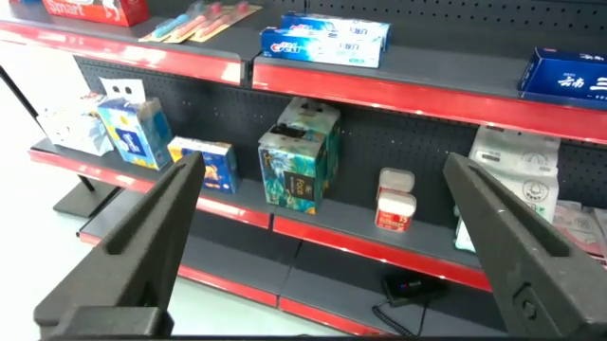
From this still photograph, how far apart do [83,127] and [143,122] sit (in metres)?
0.222

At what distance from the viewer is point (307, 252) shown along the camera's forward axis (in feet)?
3.506

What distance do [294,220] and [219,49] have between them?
1.335ft

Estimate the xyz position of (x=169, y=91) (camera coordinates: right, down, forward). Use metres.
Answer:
(-0.420, -0.269, 0.966)

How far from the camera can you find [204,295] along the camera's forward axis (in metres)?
1.035

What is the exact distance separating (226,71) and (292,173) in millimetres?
260

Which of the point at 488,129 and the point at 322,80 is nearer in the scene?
the point at 322,80

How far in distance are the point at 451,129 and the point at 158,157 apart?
0.759m

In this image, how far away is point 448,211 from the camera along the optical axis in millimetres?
773

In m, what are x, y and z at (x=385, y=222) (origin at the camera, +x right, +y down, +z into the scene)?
(0.191, 0.105, 0.721)

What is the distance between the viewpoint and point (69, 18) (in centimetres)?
65.3

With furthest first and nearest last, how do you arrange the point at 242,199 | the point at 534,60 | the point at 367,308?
the point at 367,308 → the point at 242,199 → the point at 534,60

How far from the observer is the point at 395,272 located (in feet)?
3.315

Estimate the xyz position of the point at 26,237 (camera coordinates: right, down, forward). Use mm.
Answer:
(-1067, 229, 1187)

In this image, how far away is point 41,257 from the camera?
1127 millimetres

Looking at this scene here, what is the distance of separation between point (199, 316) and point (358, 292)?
51.3 centimetres

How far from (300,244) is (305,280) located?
137mm

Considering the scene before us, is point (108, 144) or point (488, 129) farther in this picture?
point (108, 144)

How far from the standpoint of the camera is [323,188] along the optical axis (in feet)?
2.558

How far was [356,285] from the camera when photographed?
3.254 ft

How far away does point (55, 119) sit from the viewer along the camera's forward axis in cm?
86.2

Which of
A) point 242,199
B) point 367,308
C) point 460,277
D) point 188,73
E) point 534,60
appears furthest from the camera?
point 367,308

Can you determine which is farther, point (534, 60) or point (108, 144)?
point (108, 144)
